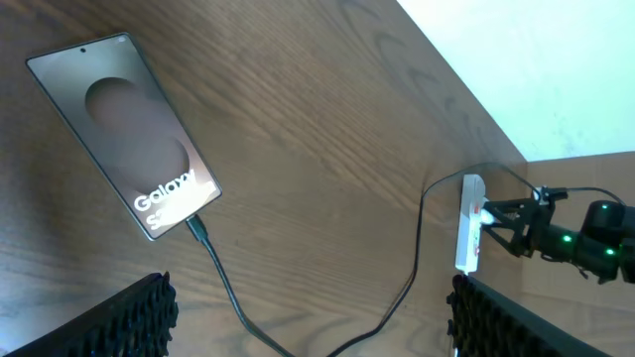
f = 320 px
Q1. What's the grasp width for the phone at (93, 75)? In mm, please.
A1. 78 millimetres

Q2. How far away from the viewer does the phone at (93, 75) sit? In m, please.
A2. 0.257 metres

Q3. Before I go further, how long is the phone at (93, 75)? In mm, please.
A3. 163 millimetres

